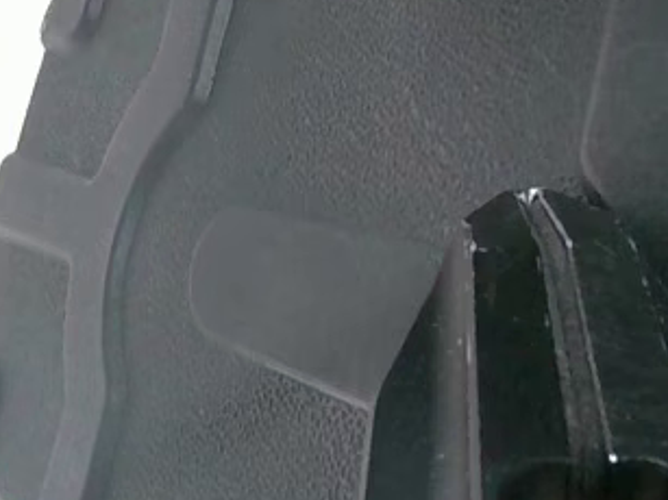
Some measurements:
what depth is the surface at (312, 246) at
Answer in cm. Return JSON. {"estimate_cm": 14.2}
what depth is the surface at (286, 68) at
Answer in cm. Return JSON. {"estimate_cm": 15.4}
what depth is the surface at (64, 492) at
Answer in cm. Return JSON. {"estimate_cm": 18.7}
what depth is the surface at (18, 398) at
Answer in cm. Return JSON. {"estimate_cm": 21.5}
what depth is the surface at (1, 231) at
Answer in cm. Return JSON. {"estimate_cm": 22.8}
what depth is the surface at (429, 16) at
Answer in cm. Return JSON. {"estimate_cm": 12.9}
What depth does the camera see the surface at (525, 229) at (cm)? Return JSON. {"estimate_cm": 8.7}
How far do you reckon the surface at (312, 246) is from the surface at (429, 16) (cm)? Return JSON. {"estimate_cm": 4.1}
